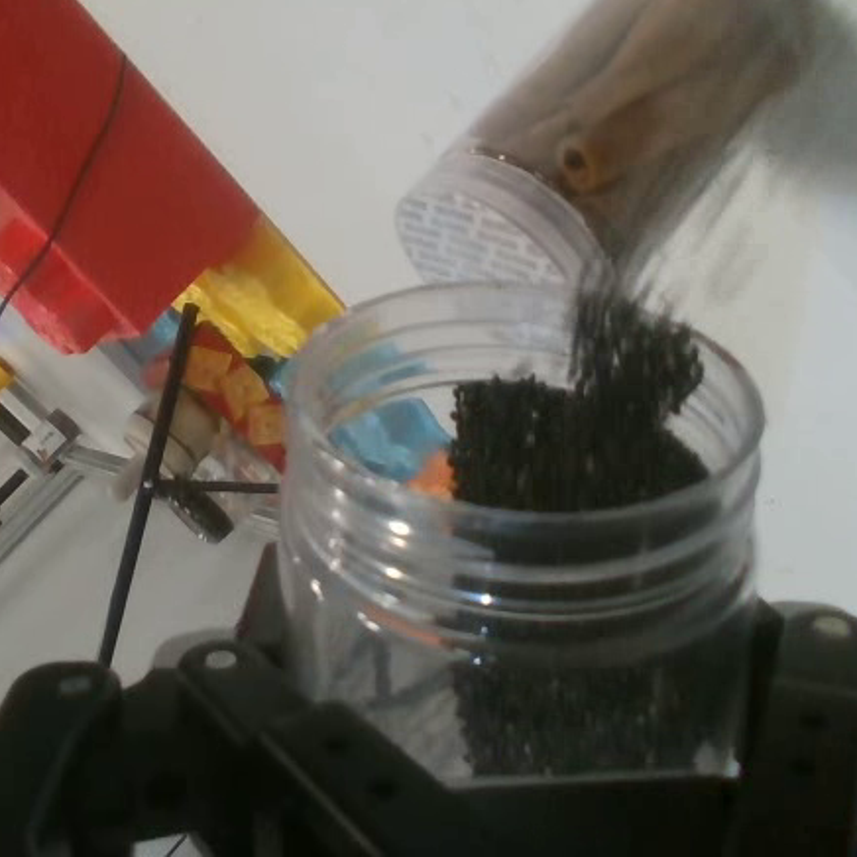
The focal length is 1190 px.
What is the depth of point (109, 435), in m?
1.811
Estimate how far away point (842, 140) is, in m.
0.367
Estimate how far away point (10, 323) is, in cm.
167.1
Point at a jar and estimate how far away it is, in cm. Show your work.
Pixel: (592, 158)
Edges: (540, 59), (693, 204)
Size in pixels = √((693 − 540)² + (204 − 59)²) = 211 px
True size ≈ 5.9 cm
Distance = focal length × true size ÷ size in pixels = 1190 × 5.9 ÷ 211 = 33.3 cm
